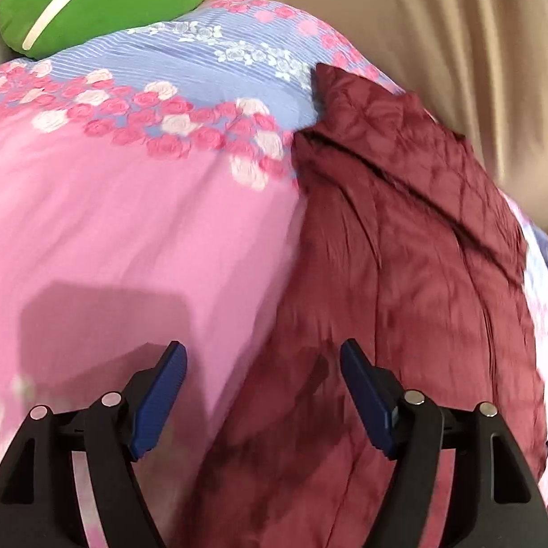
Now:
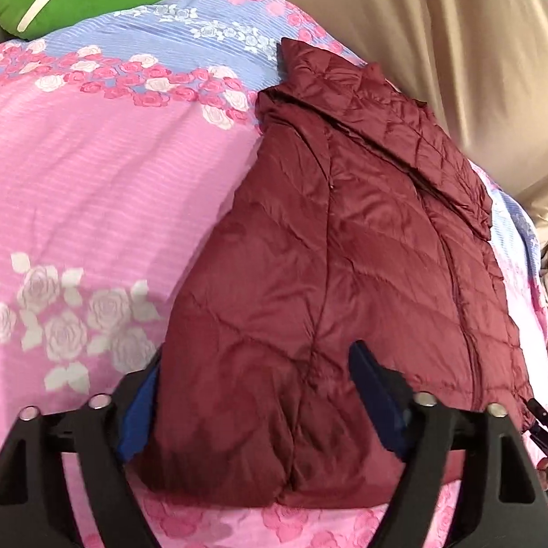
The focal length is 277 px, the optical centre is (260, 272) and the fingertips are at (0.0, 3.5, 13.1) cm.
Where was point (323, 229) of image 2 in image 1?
[371, 332]
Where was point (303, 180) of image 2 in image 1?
[351, 263]
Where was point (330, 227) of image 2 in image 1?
[378, 327]
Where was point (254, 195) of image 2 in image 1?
[299, 308]
